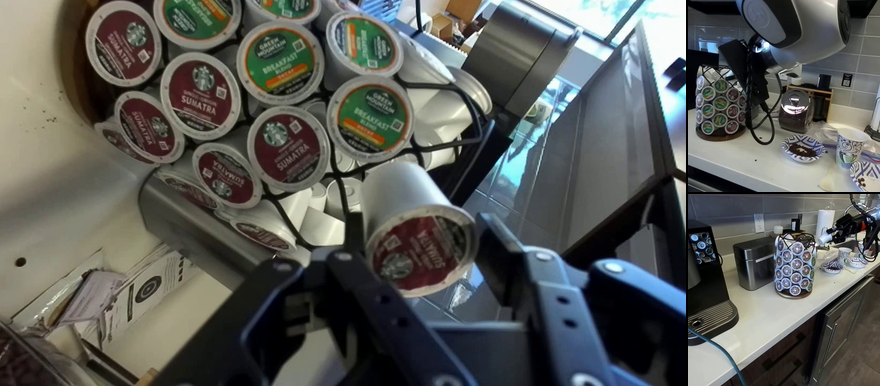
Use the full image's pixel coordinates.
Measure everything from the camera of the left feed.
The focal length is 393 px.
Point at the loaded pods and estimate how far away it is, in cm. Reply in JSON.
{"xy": [290, 147], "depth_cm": 22.6}
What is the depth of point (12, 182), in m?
0.28
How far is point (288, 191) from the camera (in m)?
0.23
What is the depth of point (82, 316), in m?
0.43
